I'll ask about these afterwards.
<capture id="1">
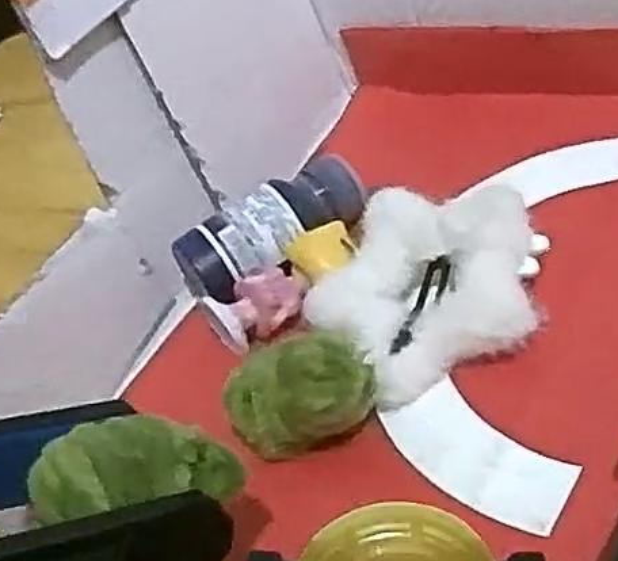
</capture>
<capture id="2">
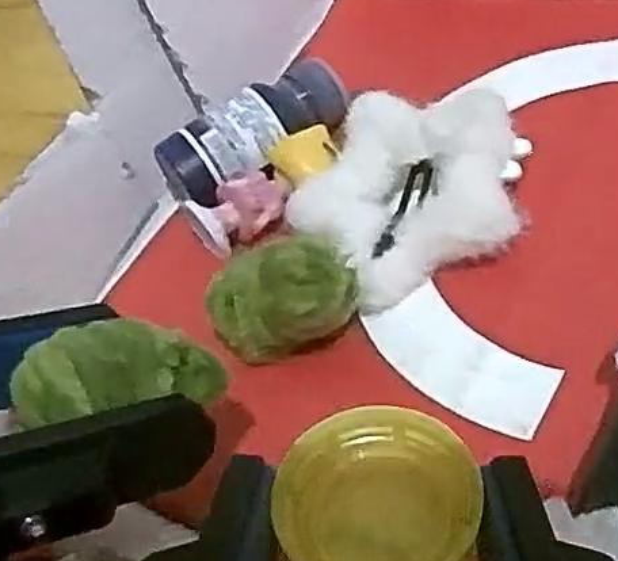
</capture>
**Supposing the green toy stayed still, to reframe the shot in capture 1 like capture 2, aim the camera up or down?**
down

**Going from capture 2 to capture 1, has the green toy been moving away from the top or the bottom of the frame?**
the top

